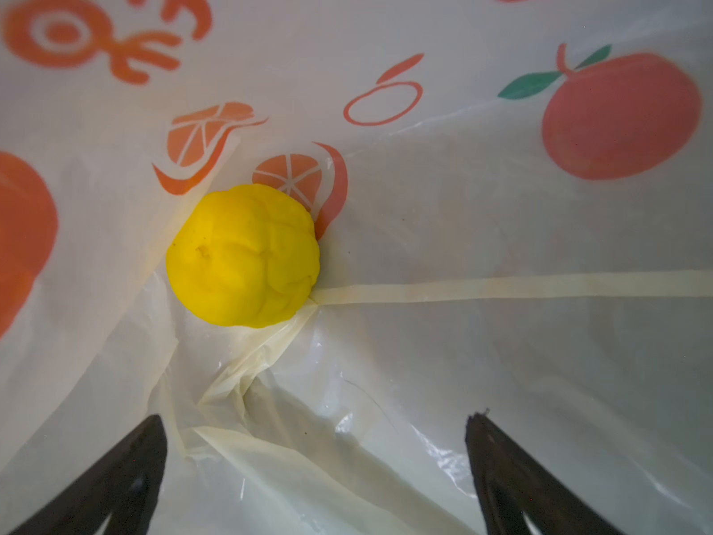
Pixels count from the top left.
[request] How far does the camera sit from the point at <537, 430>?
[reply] 13.5 centimeters
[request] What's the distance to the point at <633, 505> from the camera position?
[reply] 12.6 centimeters
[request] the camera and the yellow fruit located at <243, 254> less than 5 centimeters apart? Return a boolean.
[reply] False
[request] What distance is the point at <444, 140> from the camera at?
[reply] 14.6 centimeters
